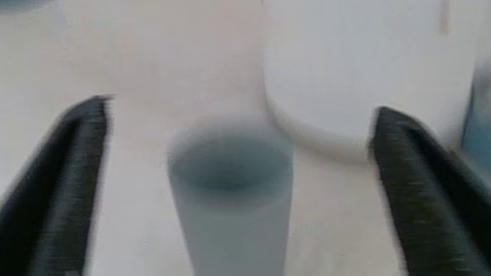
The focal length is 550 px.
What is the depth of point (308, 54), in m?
0.458
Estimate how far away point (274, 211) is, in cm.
30.6
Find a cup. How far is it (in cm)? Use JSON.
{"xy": [231, 216], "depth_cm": 29.8}
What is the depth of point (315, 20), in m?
0.432
